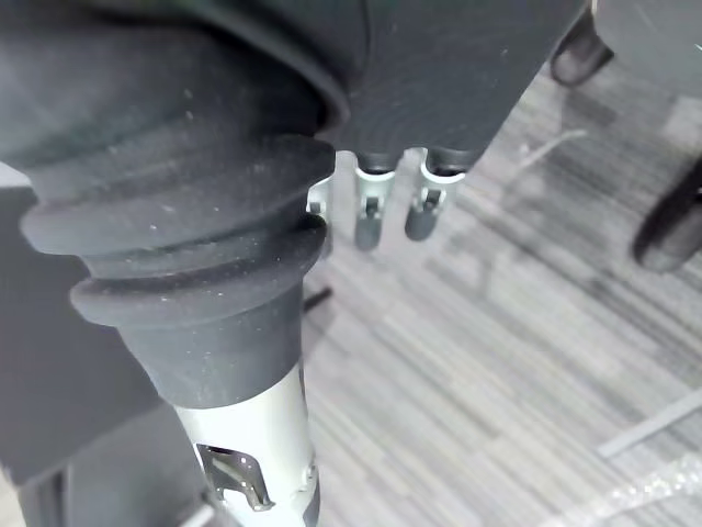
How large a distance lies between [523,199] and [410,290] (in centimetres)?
27.9

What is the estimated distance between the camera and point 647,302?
52.3cm

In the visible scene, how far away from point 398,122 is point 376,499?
1235 mm

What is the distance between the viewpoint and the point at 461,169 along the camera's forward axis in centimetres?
10.3

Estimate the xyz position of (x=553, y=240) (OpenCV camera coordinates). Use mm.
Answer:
(356, -64, 561)

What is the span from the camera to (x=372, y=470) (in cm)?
101.9

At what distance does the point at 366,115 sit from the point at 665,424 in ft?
2.626

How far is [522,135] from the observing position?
0.532 meters

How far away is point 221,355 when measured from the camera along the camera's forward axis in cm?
6.0

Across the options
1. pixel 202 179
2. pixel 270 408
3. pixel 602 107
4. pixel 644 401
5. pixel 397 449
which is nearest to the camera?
pixel 202 179

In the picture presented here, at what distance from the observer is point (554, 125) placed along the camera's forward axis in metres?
0.508

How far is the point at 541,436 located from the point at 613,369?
21.2cm

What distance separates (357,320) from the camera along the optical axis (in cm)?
83.4

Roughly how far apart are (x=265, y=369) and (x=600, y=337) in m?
0.690

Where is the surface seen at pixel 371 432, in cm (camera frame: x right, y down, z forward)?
(8.3, 44.2, 95.9)

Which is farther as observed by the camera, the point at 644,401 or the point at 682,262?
the point at 644,401

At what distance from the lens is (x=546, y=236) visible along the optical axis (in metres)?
0.563

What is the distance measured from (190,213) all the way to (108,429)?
1.490ft

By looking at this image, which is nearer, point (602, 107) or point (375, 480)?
point (602, 107)

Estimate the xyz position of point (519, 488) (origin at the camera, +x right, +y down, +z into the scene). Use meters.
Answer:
(0.410, 0.485, 0.770)

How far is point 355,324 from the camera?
842mm

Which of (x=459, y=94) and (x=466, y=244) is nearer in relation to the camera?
(x=459, y=94)

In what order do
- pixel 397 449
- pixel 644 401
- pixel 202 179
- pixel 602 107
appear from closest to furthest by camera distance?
1. pixel 202 179
2. pixel 602 107
3. pixel 644 401
4. pixel 397 449
